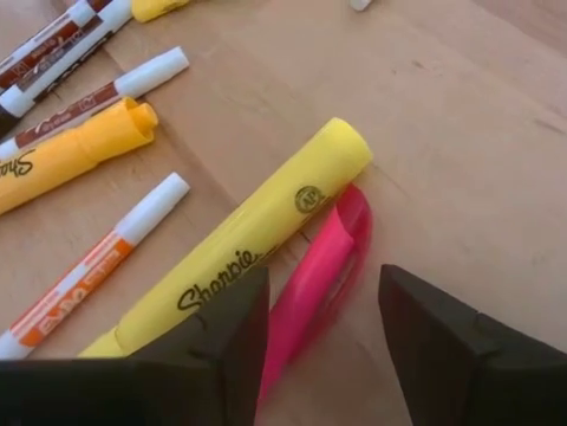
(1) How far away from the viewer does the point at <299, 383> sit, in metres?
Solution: 0.110m.
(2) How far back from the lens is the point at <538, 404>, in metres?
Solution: 0.049m.
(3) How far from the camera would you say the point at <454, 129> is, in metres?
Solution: 0.122m.
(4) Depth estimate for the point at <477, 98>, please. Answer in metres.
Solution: 0.123m.
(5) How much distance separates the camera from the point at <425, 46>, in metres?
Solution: 0.135m.
